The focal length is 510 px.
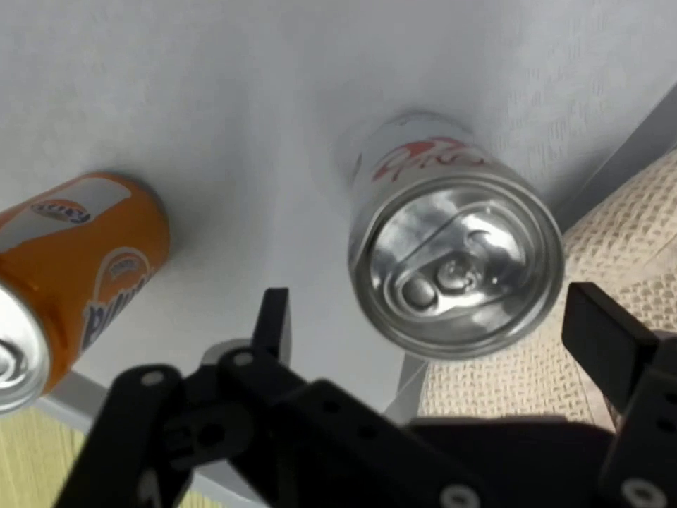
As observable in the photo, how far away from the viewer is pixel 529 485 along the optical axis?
8.0cm

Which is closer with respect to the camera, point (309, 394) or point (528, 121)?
point (309, 394)

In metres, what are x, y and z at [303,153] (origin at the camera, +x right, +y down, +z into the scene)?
(-0.016, -0.045, 0.228)

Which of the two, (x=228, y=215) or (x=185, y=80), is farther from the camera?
(x=228, y=215)

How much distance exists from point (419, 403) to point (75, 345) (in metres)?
0.168

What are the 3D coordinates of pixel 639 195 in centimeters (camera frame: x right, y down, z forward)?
(11.3, -2.2, 19.4)

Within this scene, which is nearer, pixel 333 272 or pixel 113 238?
pixel 113 238

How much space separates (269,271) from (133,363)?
0.308 feet

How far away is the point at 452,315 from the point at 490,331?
1.2 centimetres

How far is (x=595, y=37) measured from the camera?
20.5 cm

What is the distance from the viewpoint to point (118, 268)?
0.190 meters

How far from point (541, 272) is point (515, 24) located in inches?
4.74

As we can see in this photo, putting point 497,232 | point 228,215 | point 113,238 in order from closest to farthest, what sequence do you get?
point 497,232 → point 113,238 → point 228,215

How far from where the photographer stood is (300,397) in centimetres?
9.2

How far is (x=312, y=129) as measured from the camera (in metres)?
0.224

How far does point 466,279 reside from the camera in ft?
0.440

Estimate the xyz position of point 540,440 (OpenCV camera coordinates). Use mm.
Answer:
(35, 32, 90)

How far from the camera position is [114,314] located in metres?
0.191

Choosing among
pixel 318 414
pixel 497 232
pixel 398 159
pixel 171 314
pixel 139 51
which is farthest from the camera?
pixel 171 314

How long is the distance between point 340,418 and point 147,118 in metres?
0.185

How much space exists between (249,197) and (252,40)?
0.067m

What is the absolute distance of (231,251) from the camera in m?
0.248

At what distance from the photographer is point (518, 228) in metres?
0.130
